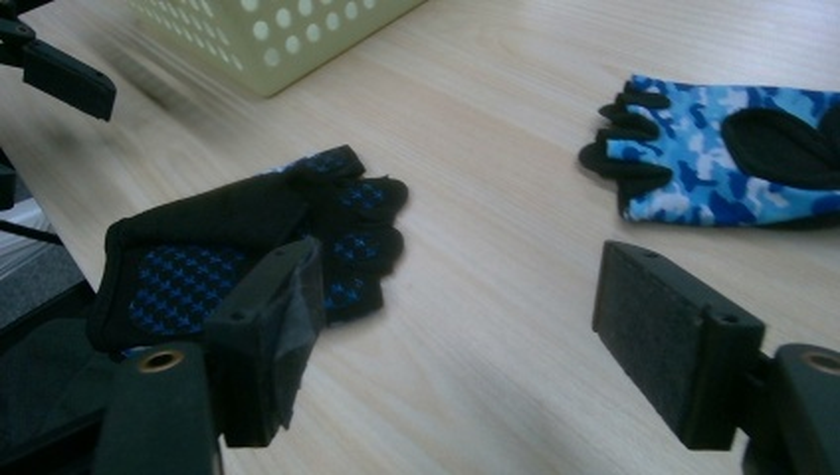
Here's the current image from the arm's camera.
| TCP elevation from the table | 51mm |
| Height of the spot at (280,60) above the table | 19mm |
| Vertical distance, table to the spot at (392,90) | 0mm |
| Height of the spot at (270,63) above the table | 20mm |
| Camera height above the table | 146mm |
